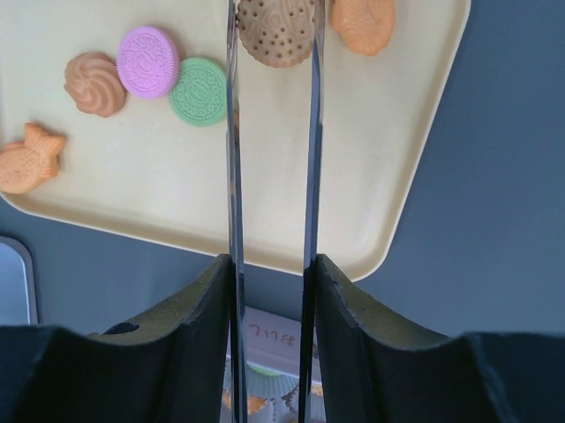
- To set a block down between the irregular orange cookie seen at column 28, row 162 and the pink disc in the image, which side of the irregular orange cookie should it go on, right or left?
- right
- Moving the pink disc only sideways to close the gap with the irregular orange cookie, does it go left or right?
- left
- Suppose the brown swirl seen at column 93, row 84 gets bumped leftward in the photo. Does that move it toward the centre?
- no
